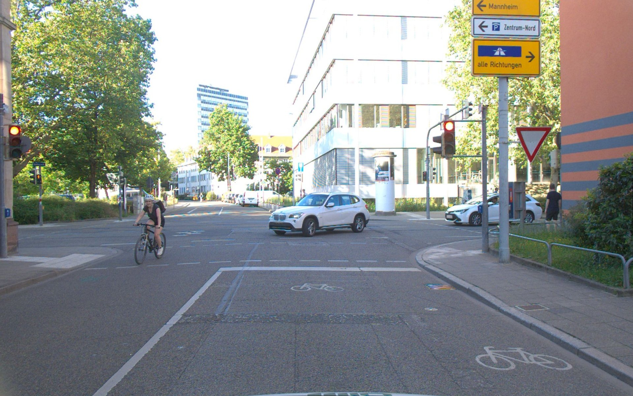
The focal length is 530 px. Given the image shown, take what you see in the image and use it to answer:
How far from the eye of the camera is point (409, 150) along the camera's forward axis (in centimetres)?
4803

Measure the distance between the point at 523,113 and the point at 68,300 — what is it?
1548 inches

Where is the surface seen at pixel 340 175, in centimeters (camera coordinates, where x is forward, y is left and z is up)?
(4716, -168, 162)

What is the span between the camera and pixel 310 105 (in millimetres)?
66547

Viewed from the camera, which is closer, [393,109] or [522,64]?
[522,64]

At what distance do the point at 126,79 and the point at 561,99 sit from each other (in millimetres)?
26623

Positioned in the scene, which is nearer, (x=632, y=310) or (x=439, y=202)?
(x=632, y=310)

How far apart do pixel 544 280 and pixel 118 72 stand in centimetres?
2917

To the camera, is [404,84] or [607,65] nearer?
[607,65]

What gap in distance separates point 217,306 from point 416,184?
137 feet

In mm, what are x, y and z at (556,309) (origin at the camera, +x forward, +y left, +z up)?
(7131, -3144, -1457)

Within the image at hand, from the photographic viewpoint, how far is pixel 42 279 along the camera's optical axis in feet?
34.7

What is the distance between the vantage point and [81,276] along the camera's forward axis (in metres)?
11.3

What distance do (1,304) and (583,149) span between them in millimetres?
15534

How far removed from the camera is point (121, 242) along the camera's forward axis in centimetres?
1846

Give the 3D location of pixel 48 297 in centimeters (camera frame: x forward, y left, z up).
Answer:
(882, 452, -162)

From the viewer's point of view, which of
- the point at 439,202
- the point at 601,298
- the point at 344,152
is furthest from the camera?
the point at 344,152

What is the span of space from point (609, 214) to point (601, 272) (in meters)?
1.22

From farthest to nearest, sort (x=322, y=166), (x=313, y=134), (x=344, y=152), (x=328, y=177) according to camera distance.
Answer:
(x=313, y=134), (x=322, y=166), (x=328, y=177), (x=344, y=152)

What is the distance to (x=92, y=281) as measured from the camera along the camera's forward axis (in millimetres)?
10492

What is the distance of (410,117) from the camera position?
48.1 metres

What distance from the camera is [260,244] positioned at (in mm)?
16162

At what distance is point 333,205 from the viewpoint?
1997cm
